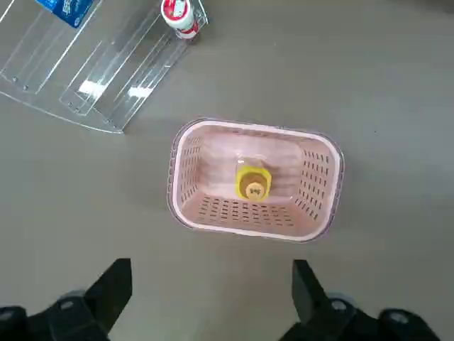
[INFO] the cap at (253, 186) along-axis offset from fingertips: 27.6 cm.
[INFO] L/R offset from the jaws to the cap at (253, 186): Right: 4.3 cm.
